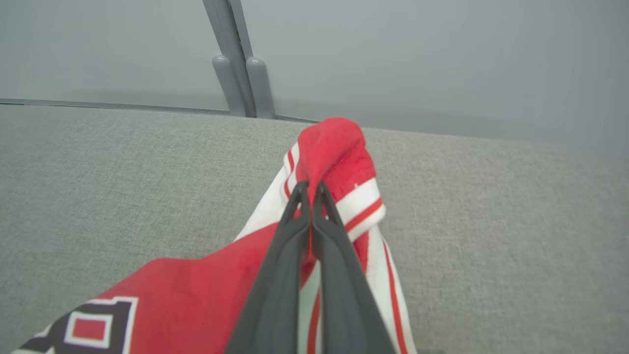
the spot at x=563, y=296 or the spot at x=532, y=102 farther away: the spot at x=532, y=102
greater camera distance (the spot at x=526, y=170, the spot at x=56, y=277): the spot at x=526, y=170
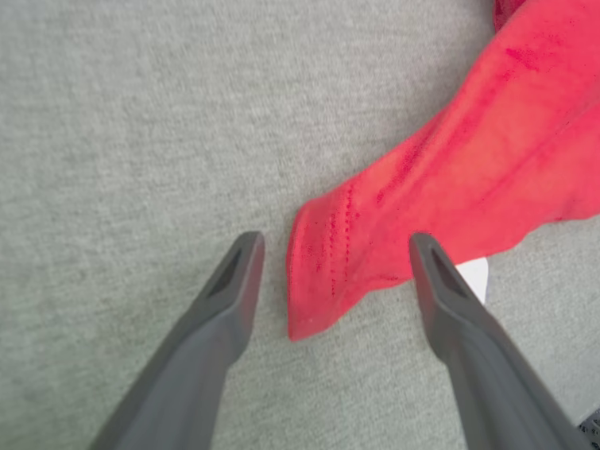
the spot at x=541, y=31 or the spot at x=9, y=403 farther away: the spot at x=541, y=31
